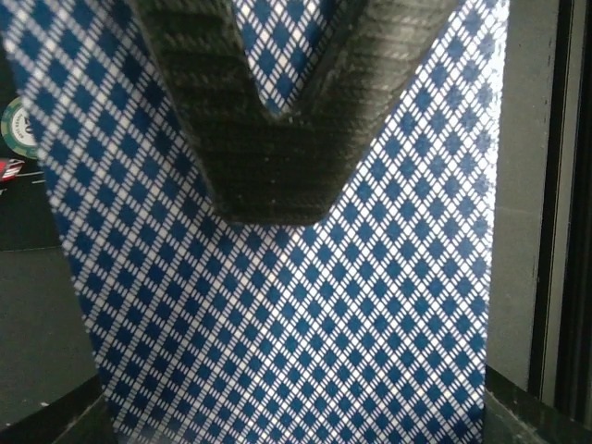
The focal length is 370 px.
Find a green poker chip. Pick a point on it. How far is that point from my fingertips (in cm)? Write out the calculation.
Where the fingertips would meet: at (299, 349), depth ≈ 9.6 cm
Green poker chip: at (17, 133), depth ≈ 22.7 cm
Ahead = object depth - fingertip depth = 22.7 - 9.6 = 13.1 cm
Right of the fingertips ≈ -17.8 cm
Down from the fingertips ≈ -9.0 cm
Distance = sqrt(ahead^2 + right^2 + down^2) = sqrt(13.1^2 + (-17.8)^2 + (-9.0)^2) = 23.9 cm
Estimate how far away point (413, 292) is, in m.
0.058
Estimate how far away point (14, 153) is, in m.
0.241
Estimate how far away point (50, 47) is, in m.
0.047
